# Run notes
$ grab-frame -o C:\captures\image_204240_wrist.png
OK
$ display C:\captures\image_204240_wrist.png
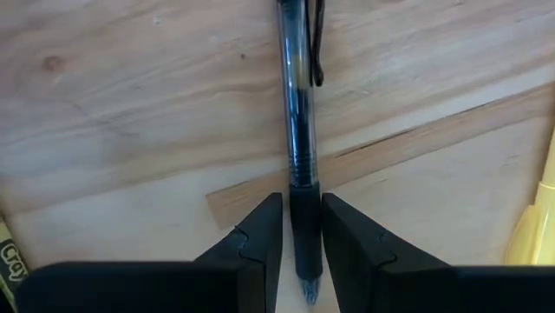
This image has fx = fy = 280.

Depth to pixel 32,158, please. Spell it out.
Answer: Nine centimetres
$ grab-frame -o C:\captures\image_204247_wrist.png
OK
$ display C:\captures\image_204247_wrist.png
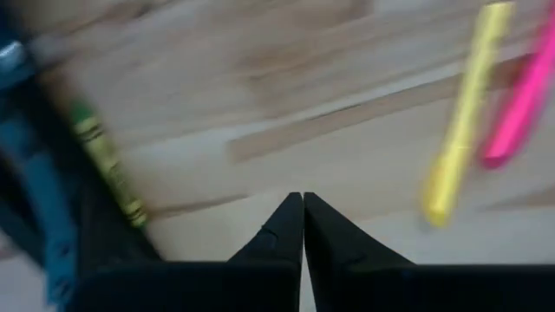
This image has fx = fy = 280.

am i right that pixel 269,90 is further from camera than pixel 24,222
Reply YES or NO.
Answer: NO
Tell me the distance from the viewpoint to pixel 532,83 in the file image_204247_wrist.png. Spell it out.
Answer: Fifteen centimetres
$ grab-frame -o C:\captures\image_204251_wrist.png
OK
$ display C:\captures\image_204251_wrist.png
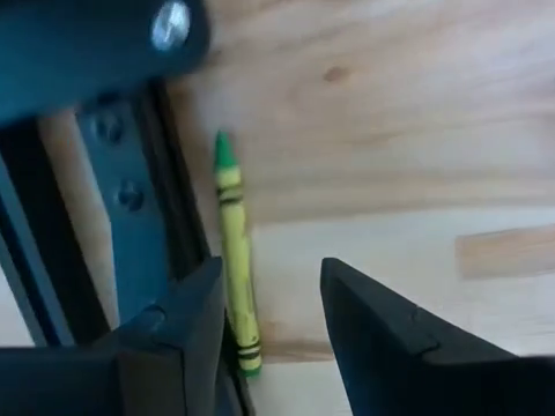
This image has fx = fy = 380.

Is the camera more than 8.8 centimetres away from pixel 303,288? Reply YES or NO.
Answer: YES
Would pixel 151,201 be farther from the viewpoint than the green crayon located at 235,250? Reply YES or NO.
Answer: NO
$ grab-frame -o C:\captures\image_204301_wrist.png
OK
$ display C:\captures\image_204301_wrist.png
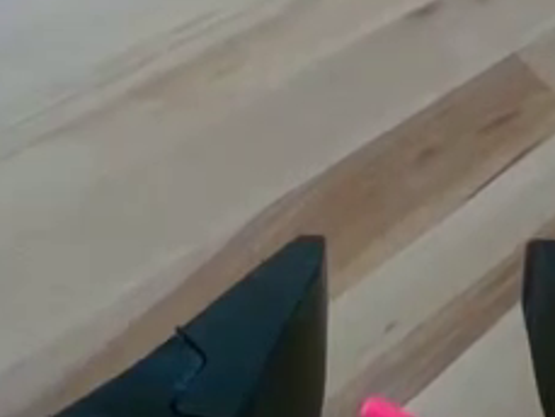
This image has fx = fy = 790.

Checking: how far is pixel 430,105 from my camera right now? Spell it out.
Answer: Thirty-four centimetres
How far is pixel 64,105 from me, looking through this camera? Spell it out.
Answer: Thirty-one centimetres
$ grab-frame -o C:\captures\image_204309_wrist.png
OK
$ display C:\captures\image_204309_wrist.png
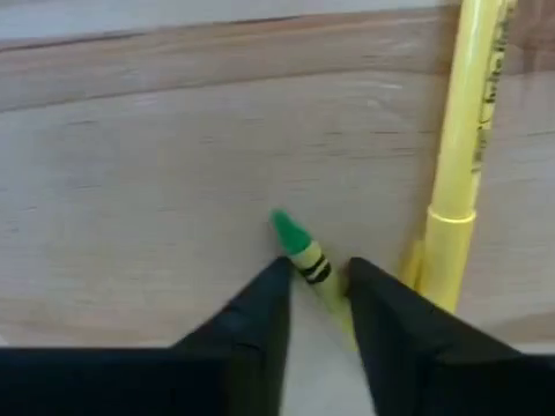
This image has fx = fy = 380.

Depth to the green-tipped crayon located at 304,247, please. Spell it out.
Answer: Nine centimetres
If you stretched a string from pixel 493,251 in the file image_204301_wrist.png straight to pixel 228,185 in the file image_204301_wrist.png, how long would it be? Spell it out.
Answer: Eleven centimetres
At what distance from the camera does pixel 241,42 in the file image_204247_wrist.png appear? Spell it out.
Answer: Fourteen centimetres
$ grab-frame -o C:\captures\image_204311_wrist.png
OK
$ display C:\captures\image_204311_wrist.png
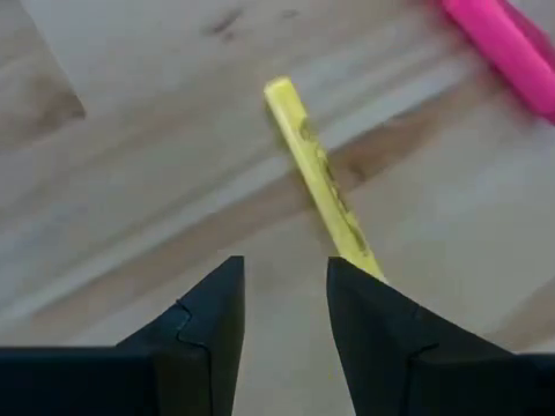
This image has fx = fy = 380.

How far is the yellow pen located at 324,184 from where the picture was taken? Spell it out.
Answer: Thirteen centimetres
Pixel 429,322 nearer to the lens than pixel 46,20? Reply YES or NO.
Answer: YES
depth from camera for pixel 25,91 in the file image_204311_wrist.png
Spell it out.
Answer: Ten centimetres
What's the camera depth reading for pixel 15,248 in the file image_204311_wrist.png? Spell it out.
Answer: Eleven centimetres
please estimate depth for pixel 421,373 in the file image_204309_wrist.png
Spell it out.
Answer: Six centimetres
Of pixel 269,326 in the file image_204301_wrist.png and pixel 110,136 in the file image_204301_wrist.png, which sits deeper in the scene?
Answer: Pixel 110,136 in the file image_204301_wrist.png
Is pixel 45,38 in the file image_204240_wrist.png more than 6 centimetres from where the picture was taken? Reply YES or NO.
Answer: YES
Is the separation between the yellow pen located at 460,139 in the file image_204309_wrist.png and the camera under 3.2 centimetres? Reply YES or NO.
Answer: NO
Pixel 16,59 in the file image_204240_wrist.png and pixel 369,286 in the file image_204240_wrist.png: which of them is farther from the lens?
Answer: Pixel 16,59 in the file image_204240_wrist.png
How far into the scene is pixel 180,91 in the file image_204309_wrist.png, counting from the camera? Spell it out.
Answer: Eight centimetres
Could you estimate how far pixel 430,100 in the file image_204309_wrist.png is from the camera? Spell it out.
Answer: Eight centimetres
